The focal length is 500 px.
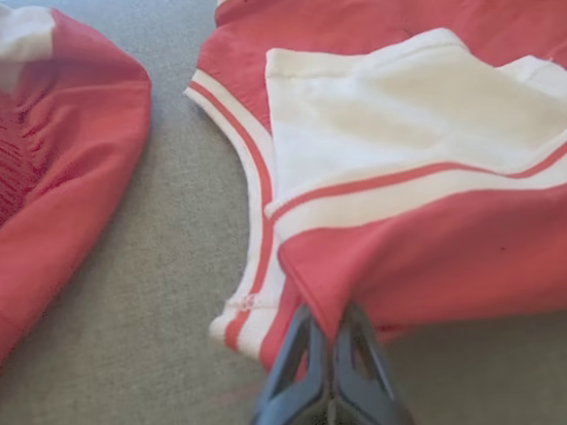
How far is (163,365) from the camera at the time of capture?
5.60 inches

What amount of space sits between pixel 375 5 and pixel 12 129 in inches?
6.73

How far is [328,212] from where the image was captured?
0.129m

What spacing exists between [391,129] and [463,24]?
4.37 inches

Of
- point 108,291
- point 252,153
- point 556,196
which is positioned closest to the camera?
point 556,196

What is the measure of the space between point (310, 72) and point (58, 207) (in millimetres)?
108

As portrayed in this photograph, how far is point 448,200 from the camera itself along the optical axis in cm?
12.6

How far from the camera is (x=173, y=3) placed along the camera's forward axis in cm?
30.7

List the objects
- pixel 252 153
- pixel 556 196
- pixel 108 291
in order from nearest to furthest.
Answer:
pixel 556 196 < pixel 108 291 < pixel 252 153

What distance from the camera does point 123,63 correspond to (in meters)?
0.221

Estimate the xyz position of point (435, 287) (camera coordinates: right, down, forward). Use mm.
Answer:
(38, 19, 123)

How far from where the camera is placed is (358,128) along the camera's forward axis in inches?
7.02

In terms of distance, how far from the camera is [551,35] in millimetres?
242

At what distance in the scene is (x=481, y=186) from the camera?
0.436 ft

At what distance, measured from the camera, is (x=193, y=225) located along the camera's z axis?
0.176m

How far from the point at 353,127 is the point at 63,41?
122mm

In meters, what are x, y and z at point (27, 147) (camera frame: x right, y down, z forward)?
(-0.090, -0.022, 0.190)

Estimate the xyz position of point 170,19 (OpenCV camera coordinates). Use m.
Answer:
(-0.060, -0.103, 0.289)

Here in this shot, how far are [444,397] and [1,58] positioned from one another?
0.647 feet

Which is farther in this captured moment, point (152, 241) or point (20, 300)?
point (152, 241)

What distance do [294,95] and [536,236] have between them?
4.16 inches

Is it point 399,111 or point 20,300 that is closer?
point 20,300
